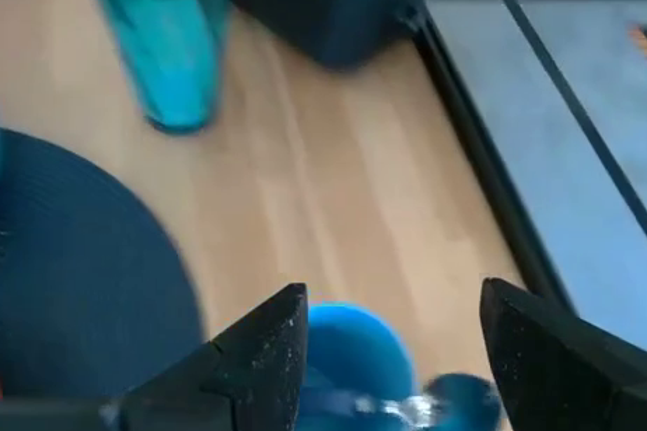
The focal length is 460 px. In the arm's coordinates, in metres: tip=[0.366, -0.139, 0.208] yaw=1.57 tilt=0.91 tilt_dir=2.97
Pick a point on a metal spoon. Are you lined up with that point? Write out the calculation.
Metal spoon: pixel (436, 399)
Spot straight below the gripper: (289, 422)
Error right in the picture ~ 0.048 m
Error up in the picture ~ -0.004 m
Picture right, in the arm's axes = (cos(yaw), sin(yaw)) = (cos(1.57), sin(1.57)) = (0.001, 1.000)
Picture up, in the arm's axes = (-sin(yaw), cos(yaw)) = (-1.000, 0.001)
Move = error right * picture right + error up * picture up = 0.048 * (0.001, 1.000) + (-0.004) * (-1.000, 0.001) = (0.004, 0.048) m
New position = tip + move = (0.366, -0.139) + (0.004, 0.048) = (0.370, -0.091) m
Length of the move = sqrt(0.004**2 + 0.048**2) = 0.048 m
Lined up (within 0.02 m)? 0.048 >= 0.02, so no
